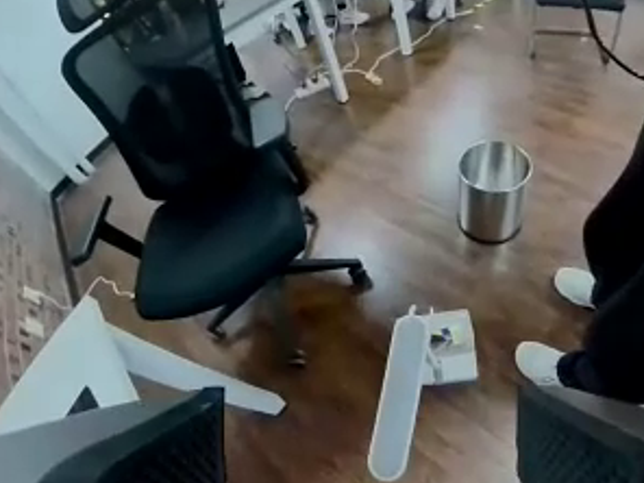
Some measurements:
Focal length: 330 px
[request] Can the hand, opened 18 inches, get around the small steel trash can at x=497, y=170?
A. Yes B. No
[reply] A. Yes
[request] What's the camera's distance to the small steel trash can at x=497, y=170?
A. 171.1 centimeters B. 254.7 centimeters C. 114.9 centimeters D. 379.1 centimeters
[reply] C. 114.9 centimeters
